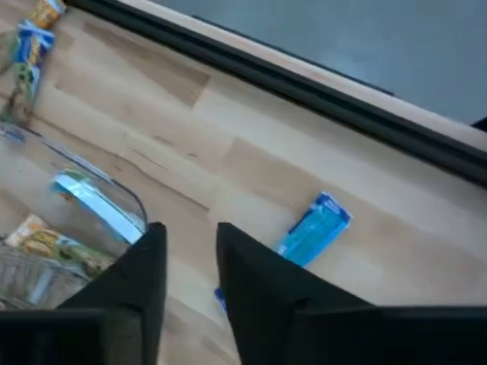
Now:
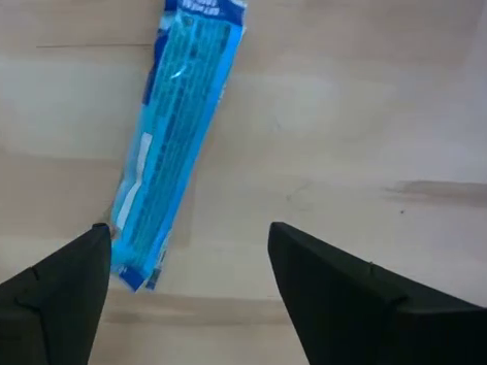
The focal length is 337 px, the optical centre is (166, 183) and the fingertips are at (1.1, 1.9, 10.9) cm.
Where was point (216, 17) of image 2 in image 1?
[337, 214]
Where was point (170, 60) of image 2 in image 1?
[310, 221]
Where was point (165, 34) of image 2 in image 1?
[311, 210]
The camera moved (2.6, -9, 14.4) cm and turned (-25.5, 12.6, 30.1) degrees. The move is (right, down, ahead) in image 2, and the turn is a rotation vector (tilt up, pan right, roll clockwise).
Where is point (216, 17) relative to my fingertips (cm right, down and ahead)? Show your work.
Same point in image 1: (337, 214)
Lens distortion: small, but the point shifts too little to triangulate reliably
Depth ≈ 12.5 cm
Right of the camera = (x - centre x) · depth / focal length = (216 - 166) · 12.5 / 337 = 1.9 cm
Down from the camera = (y - centre y) · depth / focal length = (17 - 183) · 12.5 / 337 = -6.2 cm
Offset = (right, down, depth) - fingertips = (1.9, -6.2, 12.5) - (1.1, 1.9, 10.9) = (0.8, -8.1, 1.6) cm
Would the fingertips close on that exact spot? no
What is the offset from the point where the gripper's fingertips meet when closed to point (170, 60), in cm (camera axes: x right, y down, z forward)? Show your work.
Same point in image 1: (310, 221)
Lens distortion: small
Without the rotation = (310, 221) rotated by (25.5, -12.6, -30.1) degrees = (200, 13)
Parallax in y = 13 - 60 = -47 px
Pixels from centre = 13 - 183 = -170 px
Depth = (focal length · move down - pixels from centre · move ahead) / parallax = (337 · (-9) - (-170) · 14.4) / (-47) = (-3033 - (-2448)) / (-47) = -585 / (-47) = 12.4 cm
Right of the camera = (x - centre x) · depth / focal length = (170 - 166) · 12.4 / 337 = 0.1 cm
Down from the camera = (y - centre y) · depth / focal length = (60 - 183) · 12.4 / 337 = -4.5 cm
Offset = (right, down, depth) - fingertips = (0.1, -4.5, 12.4) - (1.1, 1.9, 10.9) = (-1.0, -6.4, 1.5) cm
Would the fingertips close on that exact spot? no
